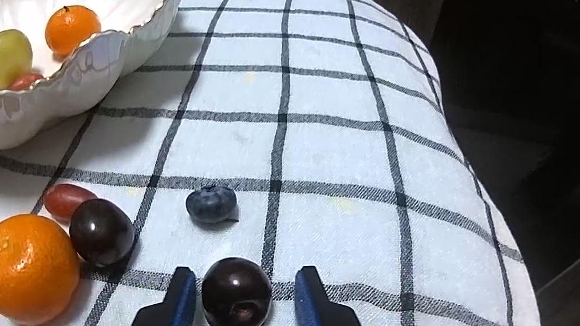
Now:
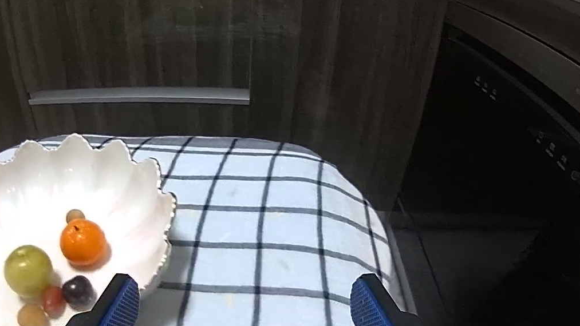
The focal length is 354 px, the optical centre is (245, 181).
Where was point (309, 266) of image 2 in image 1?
[346, 54]
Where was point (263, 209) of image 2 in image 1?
[287, 11]
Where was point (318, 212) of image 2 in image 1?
[350, 16]
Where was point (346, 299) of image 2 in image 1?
[396, 85]
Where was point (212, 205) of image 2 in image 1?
[227, 8]
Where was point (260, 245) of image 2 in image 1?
[286, 35]
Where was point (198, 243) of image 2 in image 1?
[211, 34]
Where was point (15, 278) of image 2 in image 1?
out of view
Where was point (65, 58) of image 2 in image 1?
out of view
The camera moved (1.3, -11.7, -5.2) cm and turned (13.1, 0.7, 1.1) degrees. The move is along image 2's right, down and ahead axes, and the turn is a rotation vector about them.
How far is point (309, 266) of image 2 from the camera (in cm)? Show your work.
Same point in image 1: (346, 54)
Lens distortion: too large to triangulate
Estimated depth ≈ 31.7 cm
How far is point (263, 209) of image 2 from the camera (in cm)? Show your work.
Same point in image 1: (287, 11)
Lens distortion: too large to triangulate
Estimated depth ≈ 38.2 cm
